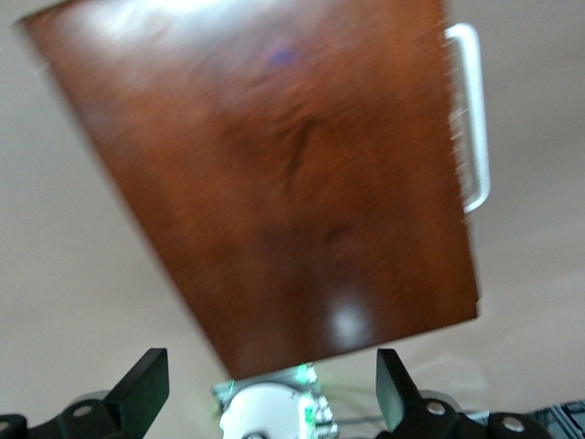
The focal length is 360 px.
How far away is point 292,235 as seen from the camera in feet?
0.948

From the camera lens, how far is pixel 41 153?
464 mm

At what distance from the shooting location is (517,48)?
42.3 centimetres

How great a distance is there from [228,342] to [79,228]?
325 mm

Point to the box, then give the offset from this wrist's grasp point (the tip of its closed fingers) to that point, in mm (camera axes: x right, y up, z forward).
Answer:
(292, 183), offset (9, 93, 105)

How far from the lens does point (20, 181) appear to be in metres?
0.480

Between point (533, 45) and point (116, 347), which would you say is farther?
point (116, 347)

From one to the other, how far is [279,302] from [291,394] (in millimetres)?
407

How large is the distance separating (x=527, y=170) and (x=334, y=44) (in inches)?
15.77

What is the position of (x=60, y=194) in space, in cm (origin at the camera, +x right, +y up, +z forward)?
(-32.7, 4.1, 49.0)

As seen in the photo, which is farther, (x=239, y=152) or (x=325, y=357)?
(x=325, y=357)

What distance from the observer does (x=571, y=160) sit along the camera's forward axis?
0.486m

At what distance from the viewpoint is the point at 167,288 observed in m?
0.565

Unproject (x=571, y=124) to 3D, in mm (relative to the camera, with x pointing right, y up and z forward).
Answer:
(366, 130, 465)

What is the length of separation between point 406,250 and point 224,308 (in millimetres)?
168

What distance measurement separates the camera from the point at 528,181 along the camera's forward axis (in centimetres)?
49.9

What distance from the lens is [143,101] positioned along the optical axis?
24.0cm

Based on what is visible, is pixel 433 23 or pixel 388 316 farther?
pixel 388 316
